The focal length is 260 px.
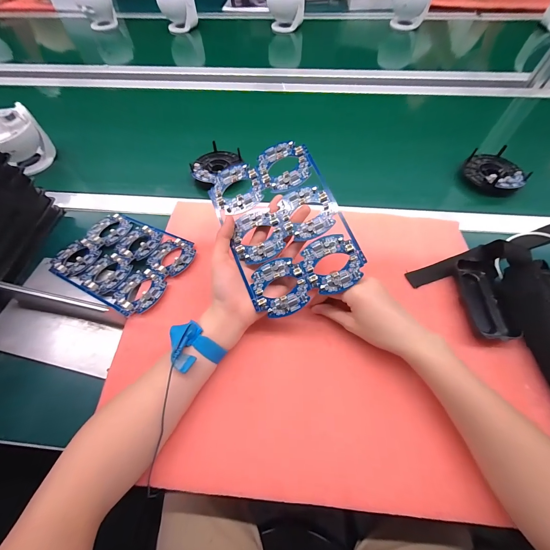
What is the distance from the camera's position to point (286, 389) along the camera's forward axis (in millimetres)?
302

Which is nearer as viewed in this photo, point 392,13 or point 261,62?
point 392,13

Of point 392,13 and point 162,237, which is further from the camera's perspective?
point 392,13

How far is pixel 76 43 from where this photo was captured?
1078 mm

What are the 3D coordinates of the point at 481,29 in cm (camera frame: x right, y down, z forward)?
(101.0, -120.2, 125.9)

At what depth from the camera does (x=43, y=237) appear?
43.1 centimetres

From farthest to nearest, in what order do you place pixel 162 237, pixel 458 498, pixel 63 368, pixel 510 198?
pixel 510 198 > pixel 162 237 > pixel 63 368 > pixel 458 498

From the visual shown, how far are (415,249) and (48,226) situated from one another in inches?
23.73

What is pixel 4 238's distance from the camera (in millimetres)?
378

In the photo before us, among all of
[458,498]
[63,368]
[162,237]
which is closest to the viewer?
[458,498]

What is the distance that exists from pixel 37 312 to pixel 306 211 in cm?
39.5

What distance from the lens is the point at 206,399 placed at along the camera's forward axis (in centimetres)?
28.8

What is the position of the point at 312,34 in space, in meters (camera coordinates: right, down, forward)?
(0.150, -0.972, 1.037)

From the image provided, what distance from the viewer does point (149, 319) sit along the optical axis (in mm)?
337

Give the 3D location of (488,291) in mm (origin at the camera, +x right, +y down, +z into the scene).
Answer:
(288, 22, 346)

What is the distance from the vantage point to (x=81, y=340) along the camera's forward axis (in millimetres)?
336

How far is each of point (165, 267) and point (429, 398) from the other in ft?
1.196

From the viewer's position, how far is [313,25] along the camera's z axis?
1015mm

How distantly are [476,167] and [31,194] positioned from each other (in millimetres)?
779

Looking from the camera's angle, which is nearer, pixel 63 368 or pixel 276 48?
pixel 63 368

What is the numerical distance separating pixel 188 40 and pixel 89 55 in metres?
0.569

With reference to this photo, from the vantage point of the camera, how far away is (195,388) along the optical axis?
0.285 meters

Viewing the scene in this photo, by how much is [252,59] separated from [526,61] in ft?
3.471
